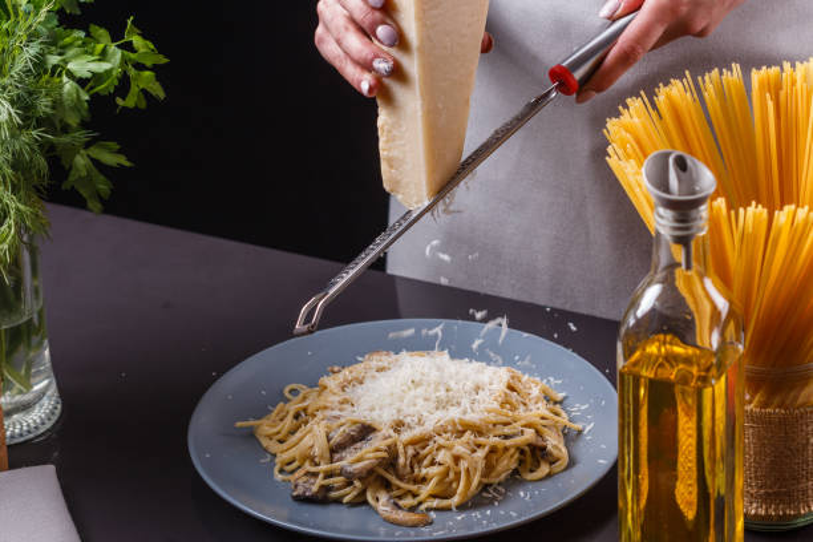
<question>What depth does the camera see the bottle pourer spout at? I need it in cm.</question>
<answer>71.5</answer>
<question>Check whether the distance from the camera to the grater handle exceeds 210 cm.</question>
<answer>nope</answer>
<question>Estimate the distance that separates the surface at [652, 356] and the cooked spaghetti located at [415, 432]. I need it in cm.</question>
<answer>22.0</answer>
